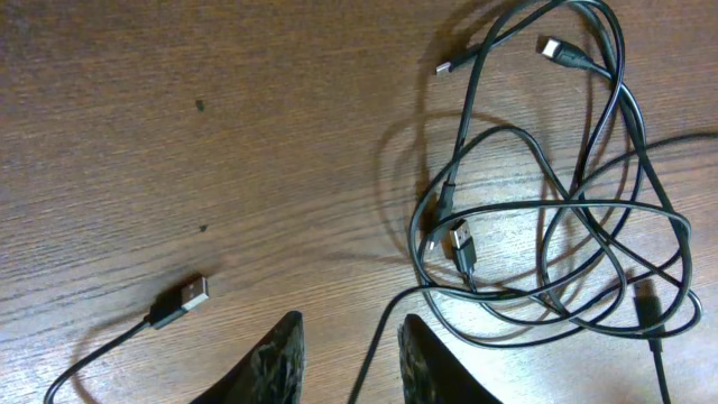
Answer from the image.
Measured left/right from the fingertips, the silver connector near <195, 293> sits 79 mm to the left.
Depth-wise, along the approach, the silver connector near <195, 293> lies in front of the fingers by 69 mm.
